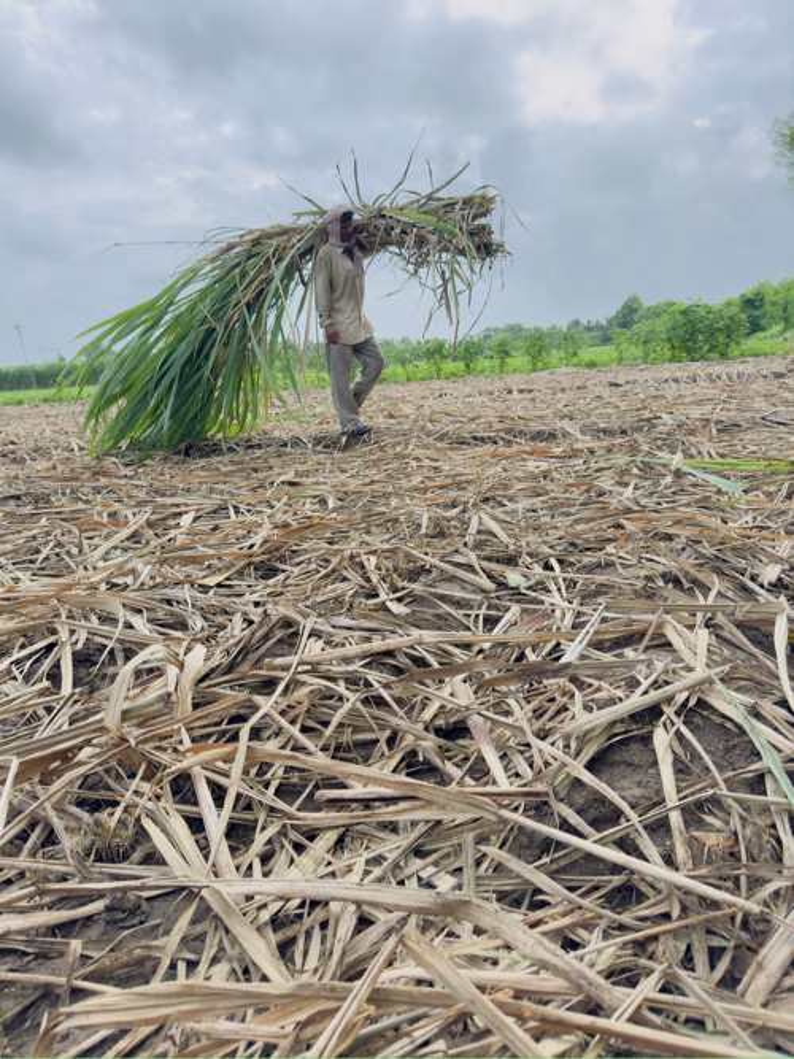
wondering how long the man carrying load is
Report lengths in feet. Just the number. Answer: 5.5
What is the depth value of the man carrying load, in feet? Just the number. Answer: 16.3
